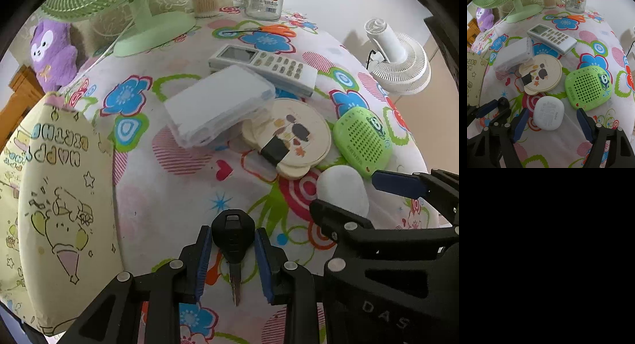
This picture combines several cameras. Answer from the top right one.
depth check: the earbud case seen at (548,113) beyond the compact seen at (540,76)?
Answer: No
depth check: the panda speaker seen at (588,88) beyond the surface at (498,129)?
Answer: Yes
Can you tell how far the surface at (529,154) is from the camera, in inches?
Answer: 4.1 in
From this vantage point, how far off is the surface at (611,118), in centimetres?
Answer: 10.9 cm
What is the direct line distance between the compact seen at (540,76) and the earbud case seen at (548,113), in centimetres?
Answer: 6.3 cm
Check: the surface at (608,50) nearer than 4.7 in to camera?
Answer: No
